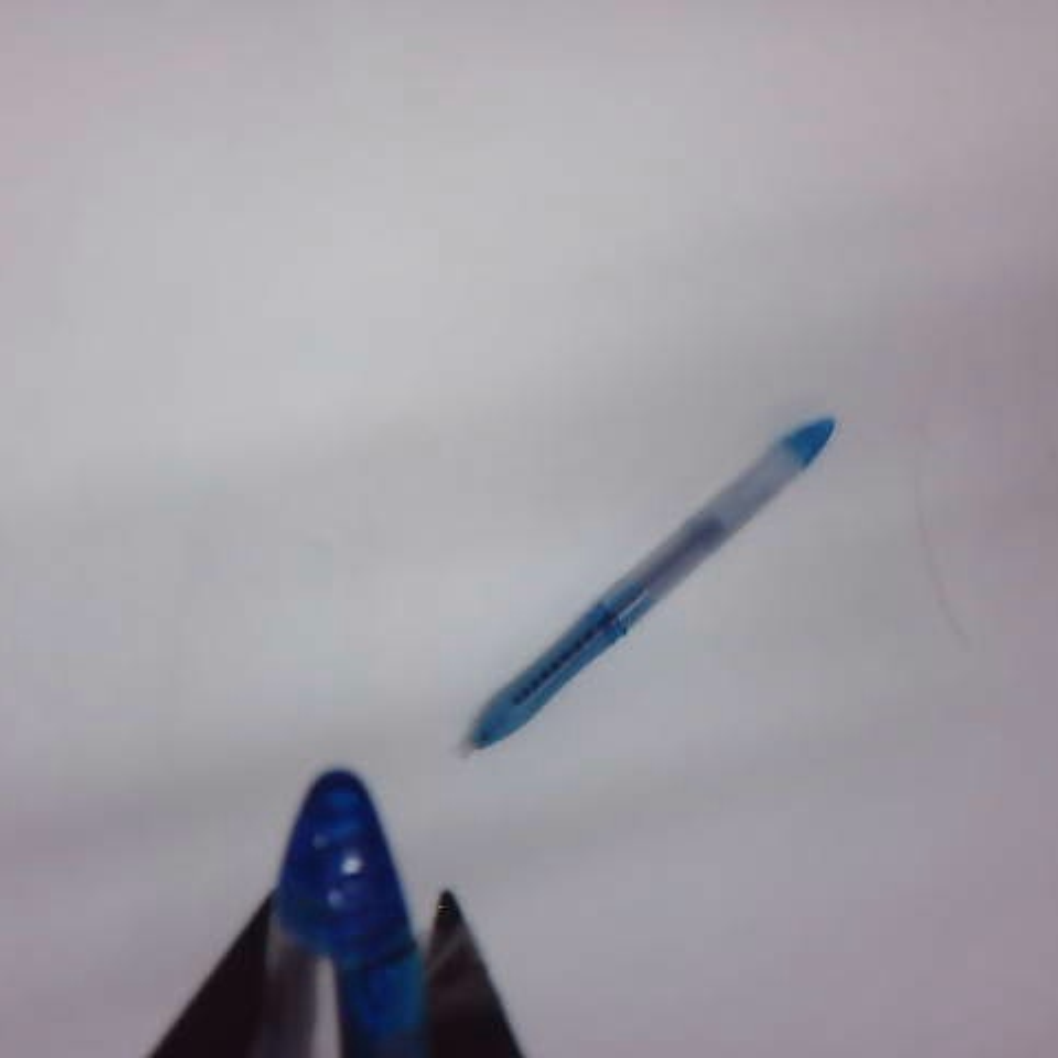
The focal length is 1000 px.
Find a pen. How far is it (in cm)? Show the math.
Position in the image: (787, 457)
Opposite edges: (467, 749), (825, 419)
Apparent span = sqrt((825 - 467)^2 + (749 - 419)^2) = 487 px
Physical span: about 13.7 cm
Depth = focal length * physical span / apparent span = 1000 * 13.7 / 487 = 28.1 cm
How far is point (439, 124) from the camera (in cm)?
27.4
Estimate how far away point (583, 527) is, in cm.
27.1
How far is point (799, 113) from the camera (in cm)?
29.3
